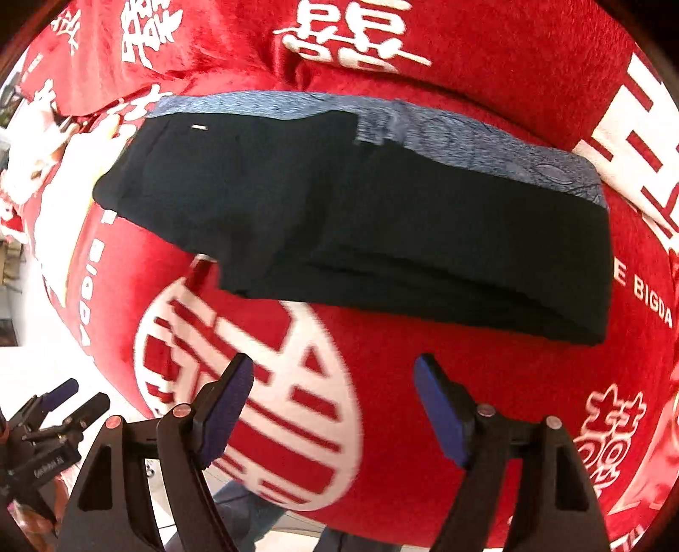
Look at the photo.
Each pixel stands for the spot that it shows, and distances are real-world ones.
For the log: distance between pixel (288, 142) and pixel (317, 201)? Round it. Going straight from pixel (288, 142) to pixel (317, 201) covers 0.07 meters.
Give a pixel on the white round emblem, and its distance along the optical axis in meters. (255, 404), 0.20 meters
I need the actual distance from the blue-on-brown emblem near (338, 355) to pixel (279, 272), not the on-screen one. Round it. I can't tell, because I don't see any blue-on-brown emblem.
